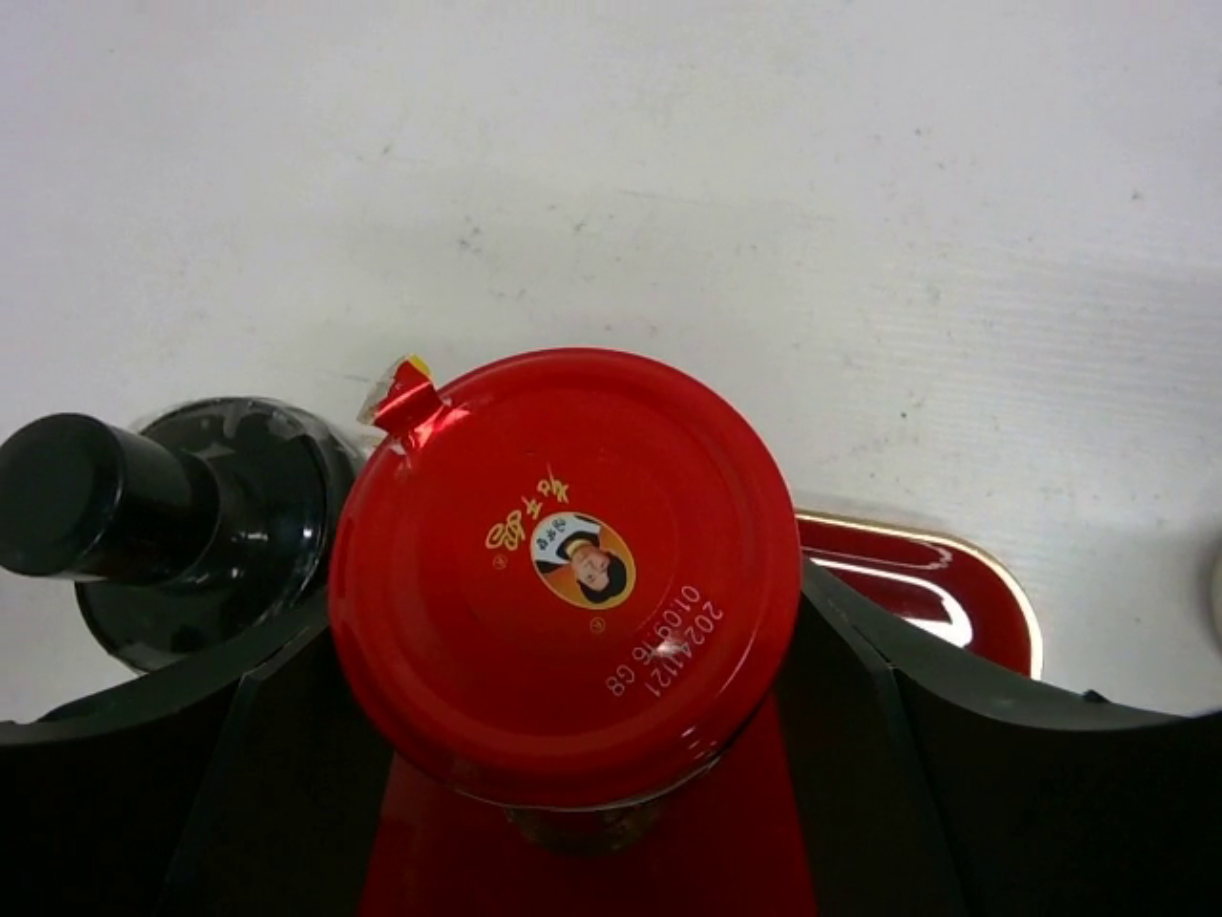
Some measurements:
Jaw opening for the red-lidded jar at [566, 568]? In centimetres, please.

about 6.3 cm

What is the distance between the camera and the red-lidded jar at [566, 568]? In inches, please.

about 3.9 in

